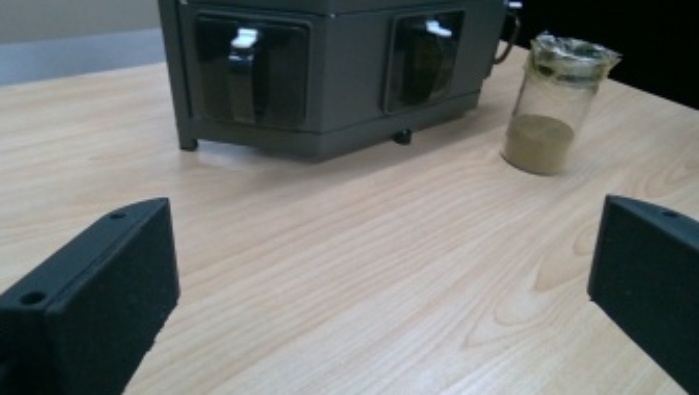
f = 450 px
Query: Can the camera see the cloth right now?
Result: nope
Query: Locate the powder jar with one point. Write "unknown" for anything that's not in the picture.
Result: (558, 100)
